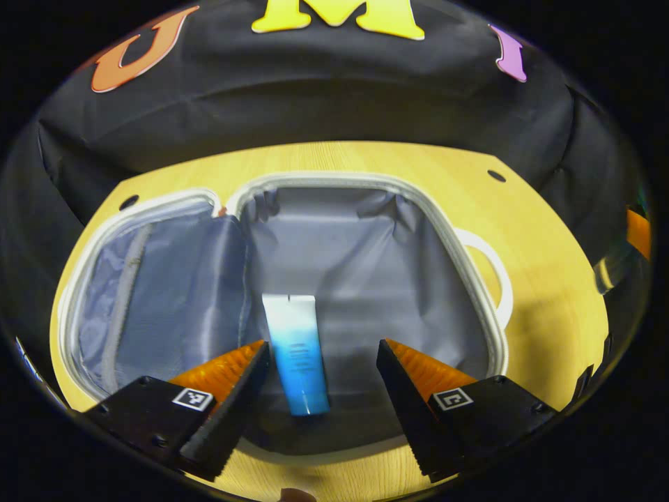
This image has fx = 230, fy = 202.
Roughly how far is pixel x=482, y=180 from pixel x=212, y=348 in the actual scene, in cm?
56.0 cm
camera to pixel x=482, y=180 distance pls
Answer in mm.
396 mm
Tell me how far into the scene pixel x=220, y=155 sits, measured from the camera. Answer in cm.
42.7 cm
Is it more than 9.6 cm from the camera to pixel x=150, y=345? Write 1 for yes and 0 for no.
1
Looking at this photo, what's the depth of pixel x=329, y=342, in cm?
18.1 cm
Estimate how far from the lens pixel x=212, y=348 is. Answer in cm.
12.6 cm
